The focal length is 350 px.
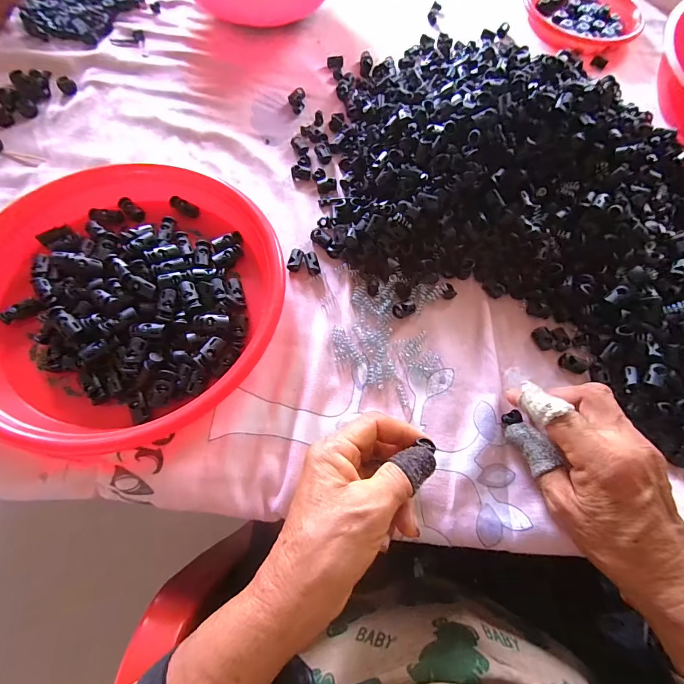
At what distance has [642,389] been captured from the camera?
27.9cm

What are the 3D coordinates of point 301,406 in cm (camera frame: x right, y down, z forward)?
(-3.1, 4.9, 27.1)

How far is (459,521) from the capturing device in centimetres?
25.1

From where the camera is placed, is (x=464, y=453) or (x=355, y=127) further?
(x=355, y=127)

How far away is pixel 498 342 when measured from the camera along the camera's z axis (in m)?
0.31

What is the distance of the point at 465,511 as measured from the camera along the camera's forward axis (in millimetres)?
253

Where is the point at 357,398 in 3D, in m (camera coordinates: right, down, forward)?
(0.013, 0.045, 0.281)

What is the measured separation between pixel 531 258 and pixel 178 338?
308 millimetres

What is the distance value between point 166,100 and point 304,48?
0.616ft

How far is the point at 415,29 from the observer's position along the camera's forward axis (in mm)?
468

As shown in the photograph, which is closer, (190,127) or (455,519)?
(455,519)

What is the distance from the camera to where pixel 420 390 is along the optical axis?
28.7 centimetres

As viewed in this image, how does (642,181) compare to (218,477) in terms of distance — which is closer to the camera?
(218,477)

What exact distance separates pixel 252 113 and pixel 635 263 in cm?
41.3

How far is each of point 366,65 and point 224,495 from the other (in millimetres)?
488

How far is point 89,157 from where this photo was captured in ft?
1.18

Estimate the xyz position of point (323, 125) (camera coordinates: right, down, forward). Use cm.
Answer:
(-2.1, -24.1, 39.1)

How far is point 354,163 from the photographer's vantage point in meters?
0.36

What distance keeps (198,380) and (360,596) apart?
8.64 inches

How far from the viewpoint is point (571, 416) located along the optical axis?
22.7cm

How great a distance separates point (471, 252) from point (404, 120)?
0.15 metres

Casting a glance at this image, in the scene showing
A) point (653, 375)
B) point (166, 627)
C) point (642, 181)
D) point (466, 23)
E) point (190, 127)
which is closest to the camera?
point (166, 627)

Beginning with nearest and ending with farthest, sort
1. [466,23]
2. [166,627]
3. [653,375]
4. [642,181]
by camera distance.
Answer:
[166,627] < [653,375] < [642,181] < [466,23]
